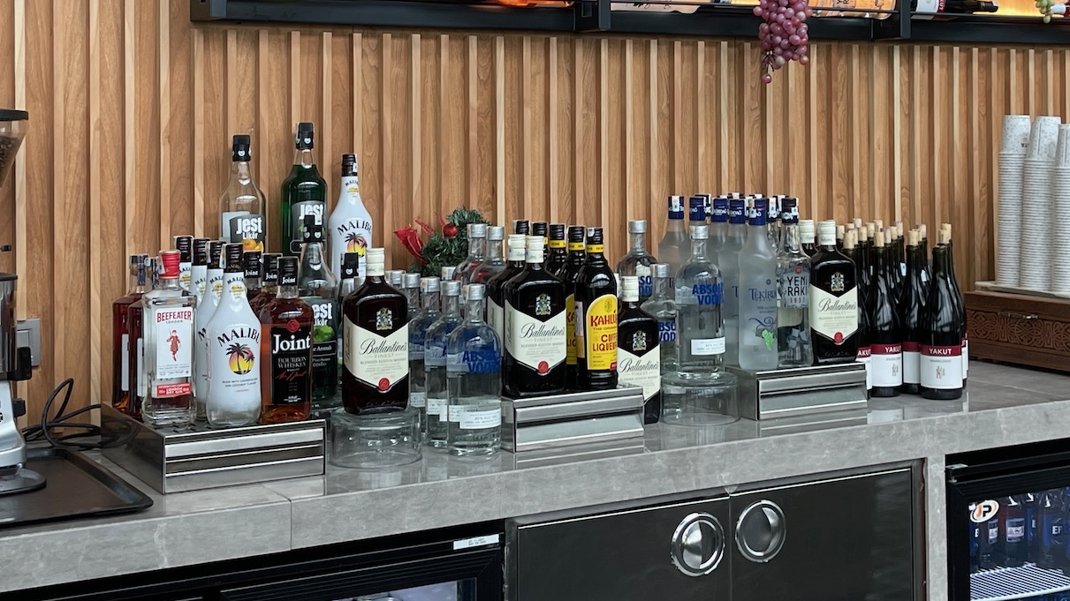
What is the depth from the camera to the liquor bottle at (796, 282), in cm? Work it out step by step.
Opposite edges: (792, 198), (794, 366)
Physical size across the view: about 35.7 cm
Size in pixels = sqrt((794 - 792)^2 + (366 - 198)^2) = 168 px
Focal length: about 1410 px
Depth = focal length * physical size / size in pixels = 1410 * 35.7 / 168 = 299.6 cm
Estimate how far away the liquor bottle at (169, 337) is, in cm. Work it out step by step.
Opposite edges: (169, 250), (168, 425)
Physical size across the view: about 30.3 cm
Size in pixels = sqrt((169 - 168)^2 + (425 - 250)^2) = 175 px
Depth = focal length * physical size / size in pixels = 1410 * 30.3 / 175 = 244.1 cm
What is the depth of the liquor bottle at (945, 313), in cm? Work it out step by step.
Opposite edges: (944, 226), (943, 399)
Physical size across the view: about 38.0 cm
Size in pixels = sqrt((944 - 943)^2 + (399 - 226)^2) = 173 px
Depth = focal length * physical size / size in pixels = 1410 * 38.0 / 173 = 309.7 cm
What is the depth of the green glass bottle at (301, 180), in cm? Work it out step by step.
Opposite edges: (298, 123), (298, 254)
Physical size across the view: about 27.0 cm
Size in pixels = 254 - 123 = 131 px
Depth = focal length * physical size / size in pixels = 1410 * 27.0 / 131 = 290.6 cm
